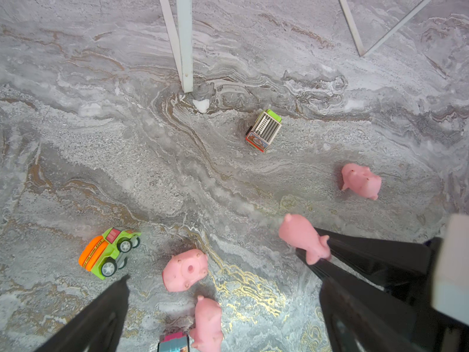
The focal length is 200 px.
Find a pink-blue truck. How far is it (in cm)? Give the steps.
Location: (174, 344)
Endpoints: (157, 344), (189, 344)
Size in the image = 189 - 157 = 32 px
Actual size ~ 3.0 cm
Depth = focal length * actual size / size in the image = 200 * 3.0 / 32 = 18.8 cm
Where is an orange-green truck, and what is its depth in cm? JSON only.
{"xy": [109, 251], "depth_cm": 18.8}
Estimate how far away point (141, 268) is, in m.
0.21
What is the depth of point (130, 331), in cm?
20.2
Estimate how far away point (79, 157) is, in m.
0.22
